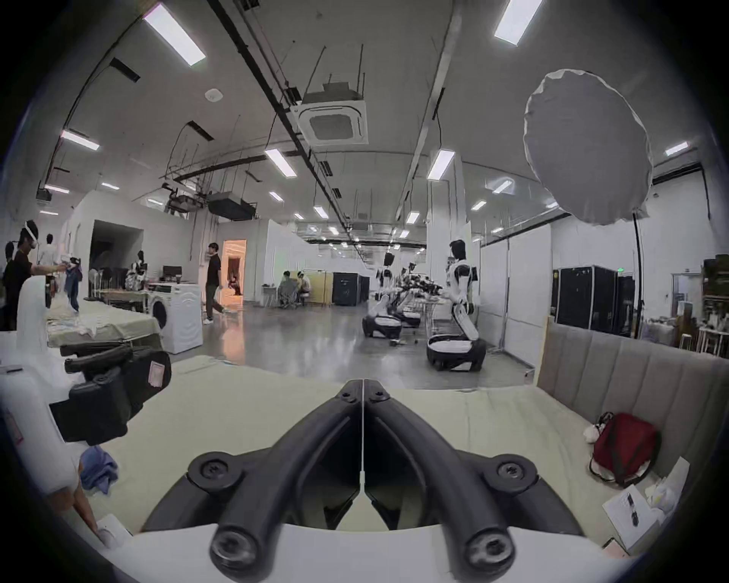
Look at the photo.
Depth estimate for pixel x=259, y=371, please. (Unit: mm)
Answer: 1014 millimeters.
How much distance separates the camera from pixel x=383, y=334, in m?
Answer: 3.689 meters.
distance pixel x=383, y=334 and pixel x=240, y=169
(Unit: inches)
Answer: 309.1 inches.
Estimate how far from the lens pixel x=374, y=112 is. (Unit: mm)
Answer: 4026 millimeters.
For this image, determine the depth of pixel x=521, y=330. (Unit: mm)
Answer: 2397 millimeters.
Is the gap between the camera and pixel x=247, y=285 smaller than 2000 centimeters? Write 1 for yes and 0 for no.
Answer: 1
